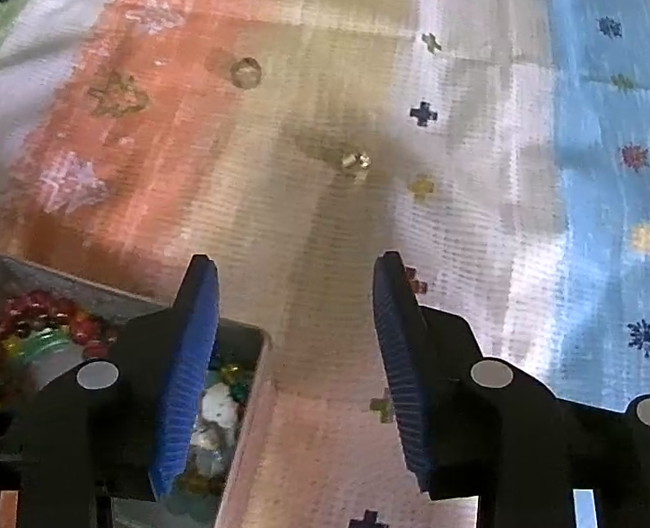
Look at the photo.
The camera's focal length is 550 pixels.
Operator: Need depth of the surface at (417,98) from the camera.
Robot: 31.2 cm.
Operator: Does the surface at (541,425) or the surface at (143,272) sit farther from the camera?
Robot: The surface at (143,272).
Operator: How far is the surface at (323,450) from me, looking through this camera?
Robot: 23.6 cm.
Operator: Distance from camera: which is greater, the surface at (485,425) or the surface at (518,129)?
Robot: The surface at (518,129).
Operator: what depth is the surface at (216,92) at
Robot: 31.4 cm.
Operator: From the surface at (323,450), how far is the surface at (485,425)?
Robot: 16.8 cm.
